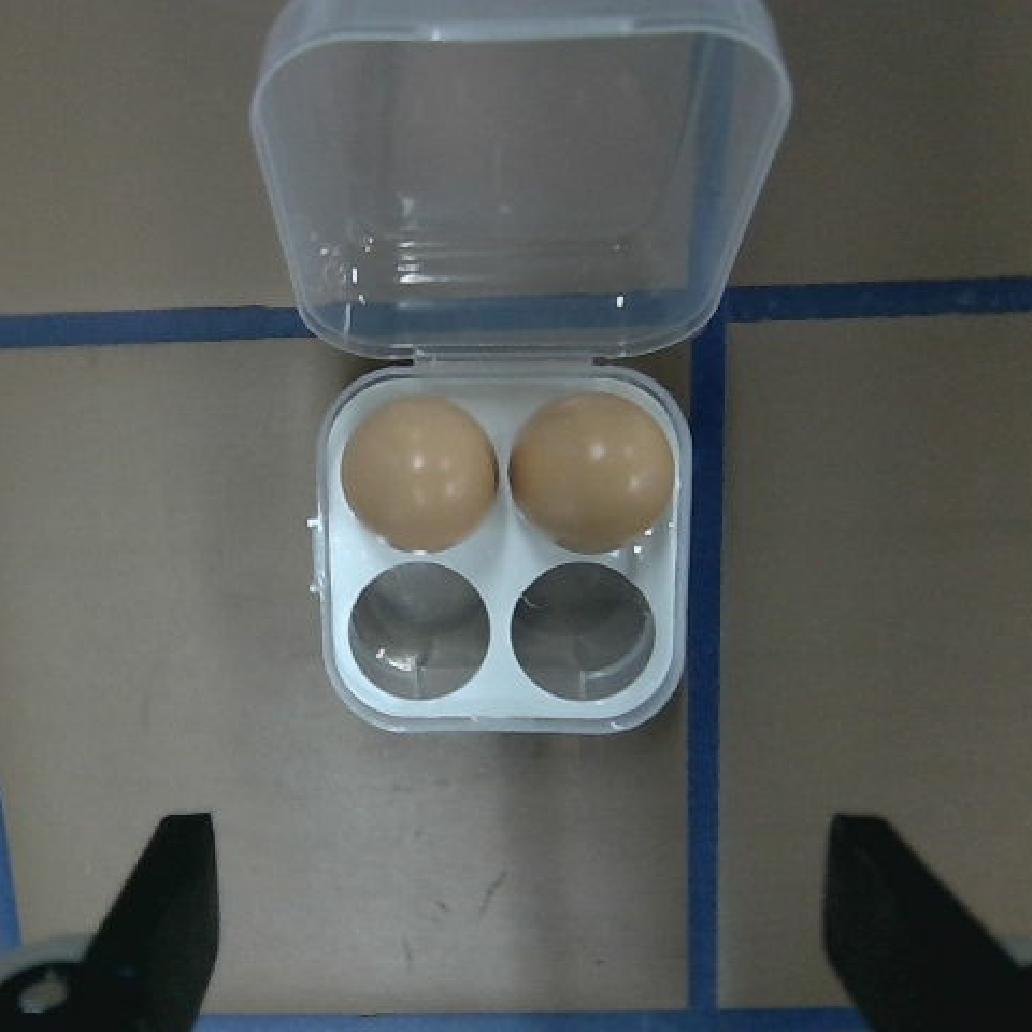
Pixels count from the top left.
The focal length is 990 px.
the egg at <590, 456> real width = 4cm.
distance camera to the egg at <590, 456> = 24cm.
